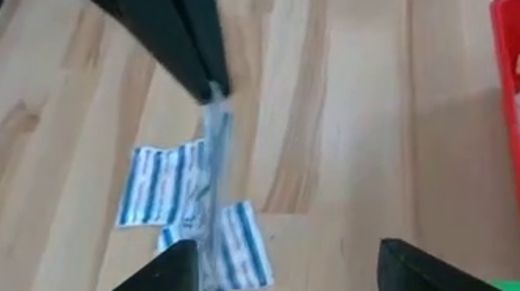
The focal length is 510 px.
Right or left: which way to slide the gripper toward the striped packet at pixel (165, 172)? Tell me briefly.
Looks like left.

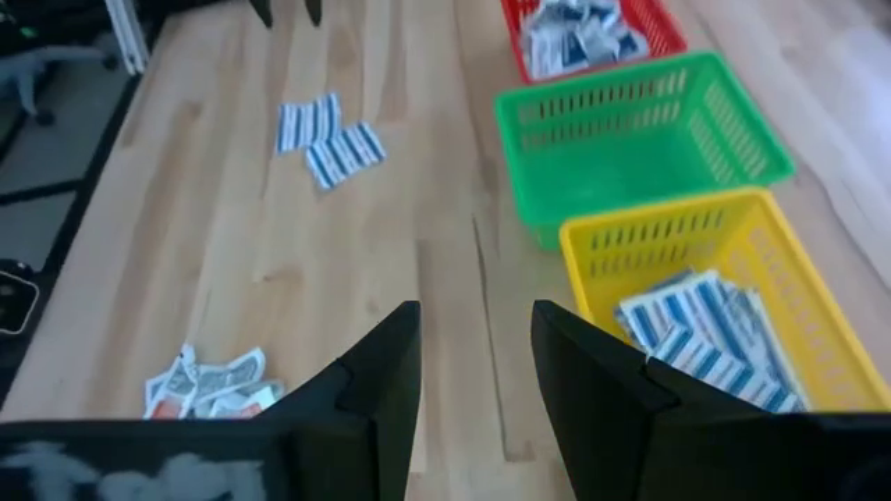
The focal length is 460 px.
Right or left: which way to slide the gripper toward the striped packet at pixel (341, 155)? Tell me briefly.
Looks like left.

